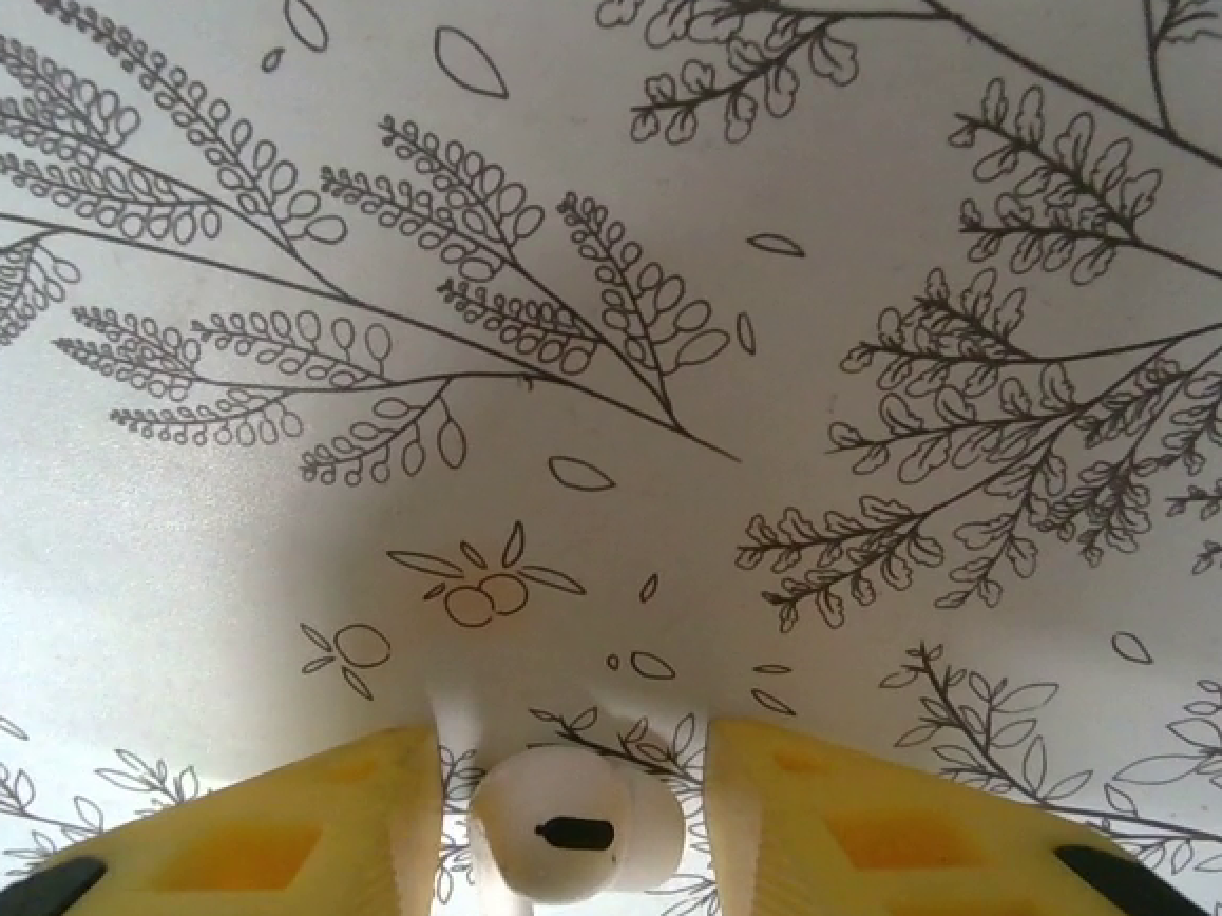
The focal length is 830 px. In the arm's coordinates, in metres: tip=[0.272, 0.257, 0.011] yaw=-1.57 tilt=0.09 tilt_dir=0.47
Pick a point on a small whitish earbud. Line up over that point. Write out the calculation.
Small whitish earbud: pixel (566, 824)
Where the gripper would land: (575, 762)
Error right in the picture: about -0.001 m
Error up in the picture: about 0.000 m
Picture right, in the arm's axes = (cos(yaw), sin(yaw)) = (cos(-1.57), sin(-1.57)) = (0.001, -1.000)
Picture up, in the arm's axes = (-sin(yaw), cos(yaw)) = (1.000, 0.001)
Move = error right * picture right + error up * picture up = -0.001 * (0.001, -1.000) + 0.000 * (1.000, 0.001) = (0.000, 0.001) m
Target = tip + move = (0.272, 0.257) + (0.000, 0.001) = (0.272, 0.258) m
Distance to move = sqrt(0.000^2 + 0.001^2) = 0.001 m
Lined up before moving (within 0.02 m)? 0.001 < 0.02, so yes
